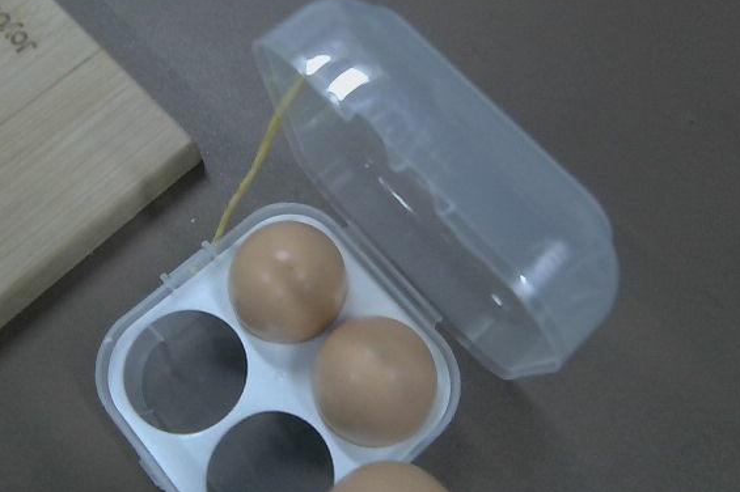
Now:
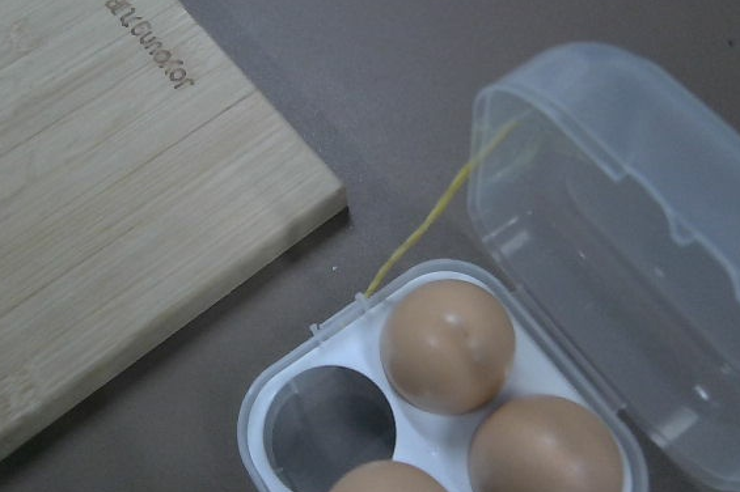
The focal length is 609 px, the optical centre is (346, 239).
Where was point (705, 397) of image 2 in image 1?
[499, 303]
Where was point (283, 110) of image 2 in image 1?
[134, 68]
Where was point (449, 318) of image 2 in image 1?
[280, 255]
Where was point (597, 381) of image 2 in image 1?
[422, 300]
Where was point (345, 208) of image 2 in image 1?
[200, 162]
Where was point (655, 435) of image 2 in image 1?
[463, 340]
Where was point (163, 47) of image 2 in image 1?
[1, 10]
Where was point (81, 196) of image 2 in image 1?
out of view
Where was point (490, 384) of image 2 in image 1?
[322, 311]
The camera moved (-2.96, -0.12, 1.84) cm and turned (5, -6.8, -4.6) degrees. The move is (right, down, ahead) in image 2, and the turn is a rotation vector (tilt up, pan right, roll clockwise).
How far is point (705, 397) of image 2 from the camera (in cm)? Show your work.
In image 1: (499, 303)
Lens distortion: small
Without the rotation = (499, 303) rotated by (-5, 6.8, 4.6) degrees = (573, 377)
Shift in x = 573 - 705 = -132 px
Pixels from centre = 573 - 346 = 227 px
Depth = (focal length * move right - pixels from centre * move ahead) / shift = (609 * (-2.96) - 227 * 1.84) / (-132) = (-1802.64 - 417.68) / (-132) = -2220.32 / (-132) = 16.8 cm
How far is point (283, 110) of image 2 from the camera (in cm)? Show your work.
In image 1: (134, 68)
Lens distortion: small
Without the rotation = (134, 68) rotated by (-5, 6.8, 4.6) degrees = (227, 116)
Shift in x = 227 - 283 = -56 px
Pixels from centre = 227 - 346 = -119 px
Depth = (focal length * move right - pixels from centre * move ahead) / shift = (609 * (-2.96) - (-119) * 1.84) / (-56) = (-1802.64 - (-218.96)) / (-56) = -1583.68 / (-56) = 28.3 cm
